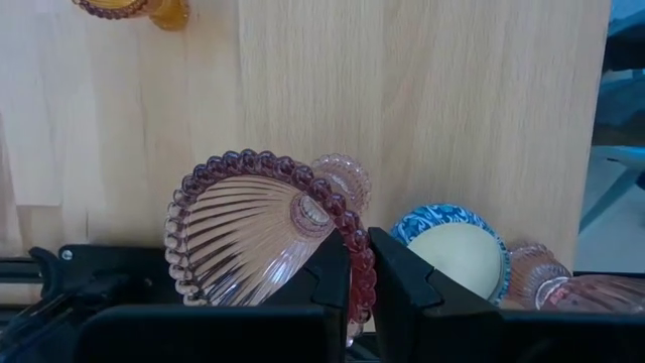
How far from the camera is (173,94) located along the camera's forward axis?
0.321 meters

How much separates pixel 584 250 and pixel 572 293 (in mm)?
1300

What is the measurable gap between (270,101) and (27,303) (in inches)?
14.95

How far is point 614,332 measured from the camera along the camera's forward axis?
0.113 feet

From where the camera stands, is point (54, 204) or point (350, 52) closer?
point (350, 52)

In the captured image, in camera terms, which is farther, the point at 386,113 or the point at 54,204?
the point at 54,204

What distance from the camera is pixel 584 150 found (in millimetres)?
184

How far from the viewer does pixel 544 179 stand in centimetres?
18.7

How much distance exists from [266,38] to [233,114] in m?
0.162

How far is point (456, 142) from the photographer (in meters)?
0.184

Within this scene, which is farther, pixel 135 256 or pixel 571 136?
pixel 135 256

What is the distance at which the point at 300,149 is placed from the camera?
18.5 cm

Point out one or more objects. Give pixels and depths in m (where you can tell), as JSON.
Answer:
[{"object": "cream holder", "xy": [456, 256], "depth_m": 0.157}, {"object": "pink glass holder", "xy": [264, 237]}]

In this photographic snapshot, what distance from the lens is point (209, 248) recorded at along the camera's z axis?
0.119m

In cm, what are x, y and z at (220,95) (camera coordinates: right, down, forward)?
(-10.4, -8.8, 32.1)

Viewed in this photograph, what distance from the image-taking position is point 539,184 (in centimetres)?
18.8

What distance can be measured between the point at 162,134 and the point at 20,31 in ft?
0.527

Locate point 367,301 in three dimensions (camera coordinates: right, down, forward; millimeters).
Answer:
(11, 31, 85)
